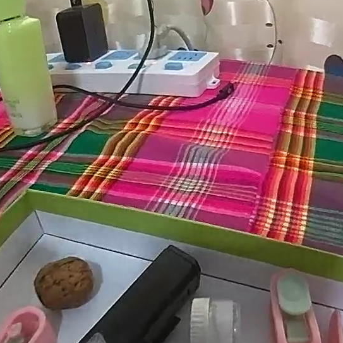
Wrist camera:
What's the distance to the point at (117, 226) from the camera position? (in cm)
20.0 cm

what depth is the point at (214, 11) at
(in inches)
18.6 in

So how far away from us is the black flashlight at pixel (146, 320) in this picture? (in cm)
14.8 cm

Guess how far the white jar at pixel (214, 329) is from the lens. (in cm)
14.0 cm

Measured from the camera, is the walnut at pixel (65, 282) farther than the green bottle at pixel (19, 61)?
no

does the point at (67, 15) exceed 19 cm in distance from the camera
yes

